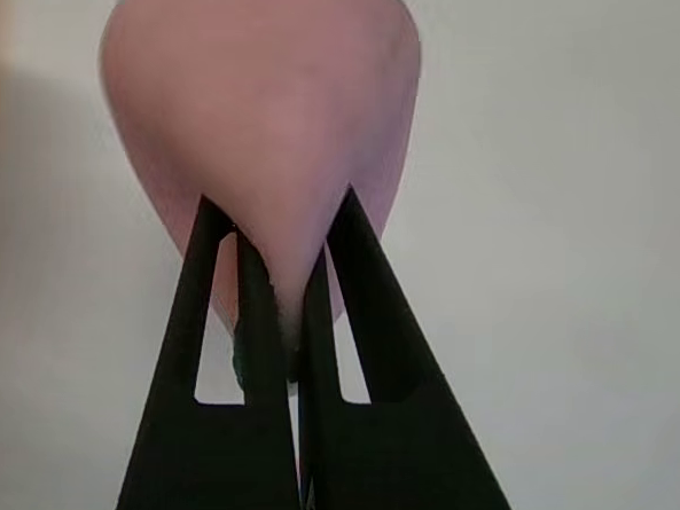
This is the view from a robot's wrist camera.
Work out how far the spot at (646, 81) is from the camera's viewpoint.
=> 29.5 centimeters
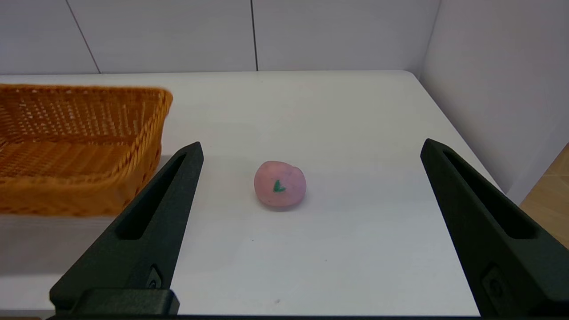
Work out how far the basket at pixel (80, 147) is from the camera's viewpoint.
=> 42.9 centimeters
